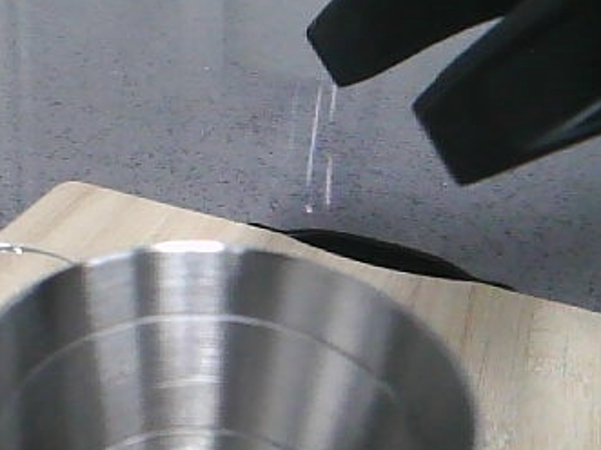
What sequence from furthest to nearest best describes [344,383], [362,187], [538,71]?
[362,187]
[538,71]
[344,383]

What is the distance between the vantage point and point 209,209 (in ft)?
1.358

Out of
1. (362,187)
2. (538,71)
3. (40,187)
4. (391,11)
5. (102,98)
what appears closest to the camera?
(538,71)

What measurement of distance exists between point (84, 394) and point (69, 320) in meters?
0.011

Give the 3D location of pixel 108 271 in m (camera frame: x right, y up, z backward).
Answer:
(-0.025, -0.006, -0.114)

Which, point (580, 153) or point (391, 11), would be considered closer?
point (391, 11)

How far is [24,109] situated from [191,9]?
8.97 inches

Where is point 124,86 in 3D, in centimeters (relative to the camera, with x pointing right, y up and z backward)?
(-10.6, 8.4, -53.3)

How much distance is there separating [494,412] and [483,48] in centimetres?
13.8

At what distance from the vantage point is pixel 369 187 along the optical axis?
454mm

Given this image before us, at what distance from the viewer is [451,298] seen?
340mm

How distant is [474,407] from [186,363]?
0.043 meters

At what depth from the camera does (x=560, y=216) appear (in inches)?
17.74

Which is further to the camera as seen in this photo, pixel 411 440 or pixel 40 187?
pixel 40 187

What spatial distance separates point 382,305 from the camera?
0.113 metres

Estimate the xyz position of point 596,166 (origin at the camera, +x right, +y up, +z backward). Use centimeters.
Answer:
(15.8, 3.2, -50.7)

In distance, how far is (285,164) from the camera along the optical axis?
1.526 ft

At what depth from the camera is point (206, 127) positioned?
494 mm

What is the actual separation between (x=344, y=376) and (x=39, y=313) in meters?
0.041

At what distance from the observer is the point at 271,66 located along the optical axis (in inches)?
23.31

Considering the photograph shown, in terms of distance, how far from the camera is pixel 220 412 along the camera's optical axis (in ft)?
0.412

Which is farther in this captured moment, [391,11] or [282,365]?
[391,11]

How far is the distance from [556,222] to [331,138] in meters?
0.127
